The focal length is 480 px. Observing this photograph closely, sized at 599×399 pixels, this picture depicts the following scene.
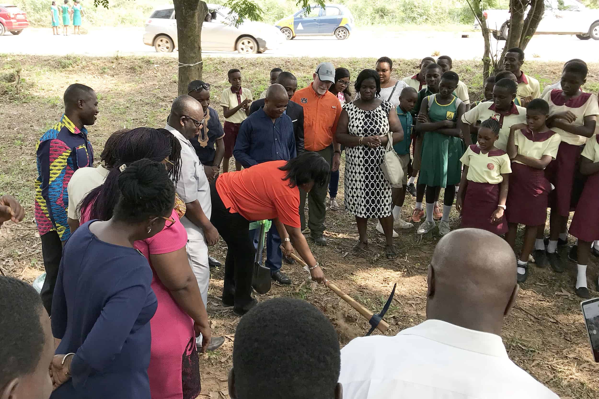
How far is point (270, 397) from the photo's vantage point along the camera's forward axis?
1236mm

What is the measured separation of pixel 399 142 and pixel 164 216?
14.1 feet

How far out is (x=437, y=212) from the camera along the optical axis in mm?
6559

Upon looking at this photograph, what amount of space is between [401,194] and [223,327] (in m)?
3.14

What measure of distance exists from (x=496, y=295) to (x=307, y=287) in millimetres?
3347

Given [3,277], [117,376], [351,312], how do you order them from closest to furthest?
[3,277]
[117,376]
[351,312]

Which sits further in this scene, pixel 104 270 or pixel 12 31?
pixel 12 31

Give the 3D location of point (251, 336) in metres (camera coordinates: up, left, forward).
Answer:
(-0.36, 0.13, 1.28)

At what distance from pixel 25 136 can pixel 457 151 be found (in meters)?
7.48

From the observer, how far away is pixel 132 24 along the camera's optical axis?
24.3m

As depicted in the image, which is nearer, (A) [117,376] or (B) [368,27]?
(A) [117,376]

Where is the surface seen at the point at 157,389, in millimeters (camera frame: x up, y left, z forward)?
(-978, 730, 2490)

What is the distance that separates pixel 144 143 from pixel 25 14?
65.8ft

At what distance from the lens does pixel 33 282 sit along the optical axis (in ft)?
15.0

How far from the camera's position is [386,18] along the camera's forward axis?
24.0 meters

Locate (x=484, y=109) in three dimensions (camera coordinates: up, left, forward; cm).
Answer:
(99, -203, 532)

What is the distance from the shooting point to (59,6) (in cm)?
1791

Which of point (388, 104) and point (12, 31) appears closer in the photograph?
point (388, 104)

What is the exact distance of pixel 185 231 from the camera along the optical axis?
249cm

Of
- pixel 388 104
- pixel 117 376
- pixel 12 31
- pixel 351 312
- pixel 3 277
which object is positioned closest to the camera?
pixel 3 277

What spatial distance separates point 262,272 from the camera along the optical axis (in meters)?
4.44

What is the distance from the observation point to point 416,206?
6559 millimetres

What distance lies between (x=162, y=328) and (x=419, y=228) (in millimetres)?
4281
